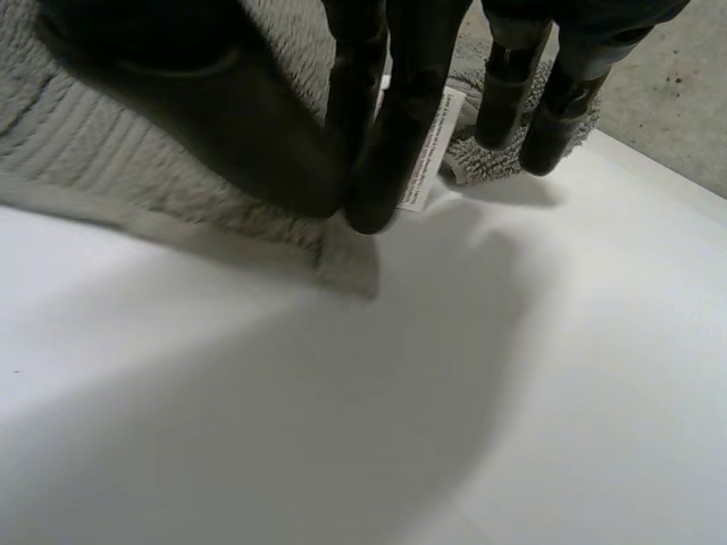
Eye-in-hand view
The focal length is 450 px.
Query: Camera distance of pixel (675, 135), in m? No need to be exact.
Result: Approx. 0.48 m
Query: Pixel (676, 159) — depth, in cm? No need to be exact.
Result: Approx. 49 cm
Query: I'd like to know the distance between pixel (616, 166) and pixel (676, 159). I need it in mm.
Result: Approx. 123 mm
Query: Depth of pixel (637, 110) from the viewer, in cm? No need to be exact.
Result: Approx. 50 cm
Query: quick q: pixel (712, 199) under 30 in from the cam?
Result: Yes
